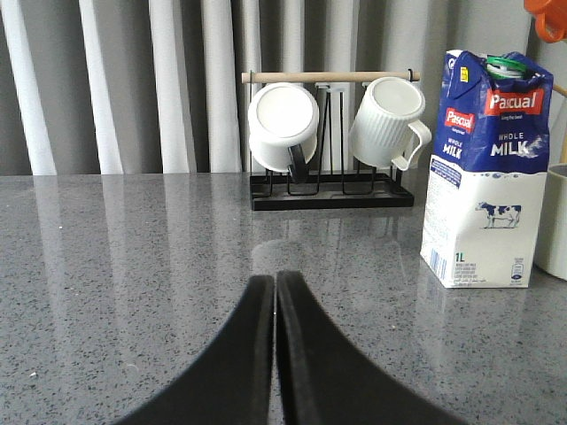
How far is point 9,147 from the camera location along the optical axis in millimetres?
771

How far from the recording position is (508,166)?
344 millimetres

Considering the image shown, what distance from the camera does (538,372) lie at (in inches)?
11.35

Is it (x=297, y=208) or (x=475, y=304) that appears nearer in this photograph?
(x=475, y=304)

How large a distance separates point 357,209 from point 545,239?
0.758ft

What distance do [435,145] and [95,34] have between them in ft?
1.810

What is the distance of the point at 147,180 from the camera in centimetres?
72.5

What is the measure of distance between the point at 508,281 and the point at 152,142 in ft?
2.010

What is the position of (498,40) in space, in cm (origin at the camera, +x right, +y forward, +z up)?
(35.9, 73.6, 25.8)

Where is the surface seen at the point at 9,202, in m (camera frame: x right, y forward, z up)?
(-0.385, 0.619, -0.011)

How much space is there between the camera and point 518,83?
0.337m

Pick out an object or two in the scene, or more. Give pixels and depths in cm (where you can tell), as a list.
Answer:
- cup [556, 220]
- orange mug [549, 15]: 57.2 cm

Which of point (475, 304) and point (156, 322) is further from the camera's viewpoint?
point (475, 304)

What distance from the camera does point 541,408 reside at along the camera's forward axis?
25.9 cm

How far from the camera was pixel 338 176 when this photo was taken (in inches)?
27.81

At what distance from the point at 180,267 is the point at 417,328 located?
0.742ft

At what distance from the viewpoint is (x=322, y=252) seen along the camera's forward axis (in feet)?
1.508

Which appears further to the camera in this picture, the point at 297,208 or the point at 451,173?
the point at 297,208
